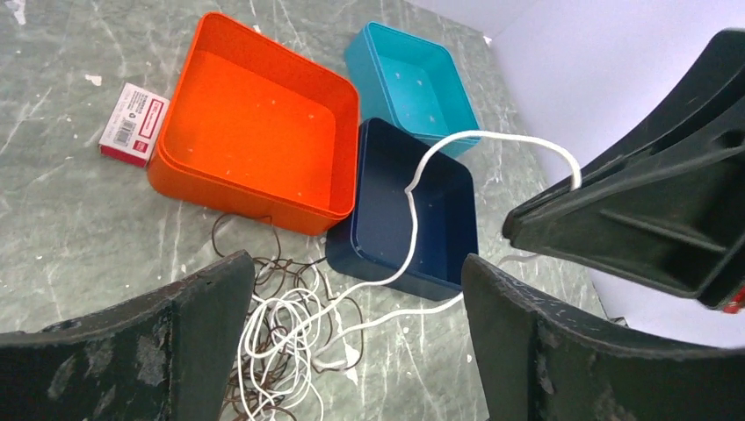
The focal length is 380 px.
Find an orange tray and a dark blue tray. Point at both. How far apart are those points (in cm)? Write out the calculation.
Orange tray: at (255, 157), depth ~ 40.3 cm
Dark blue tray: at (384, 206), depth ~ 48.9 cm
Gap across the image ~ 14.9 cm
Depth gap = 48.9 - 40.3 = 8.6 cm
Straight-line distance = sqrt(gap across the image**2 + depth gap**2) = sqrt(14.9**2 + 8.6**2) = 17.2 cm
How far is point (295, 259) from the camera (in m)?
0.389
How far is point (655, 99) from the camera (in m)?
0.704
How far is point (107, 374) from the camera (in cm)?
6.7
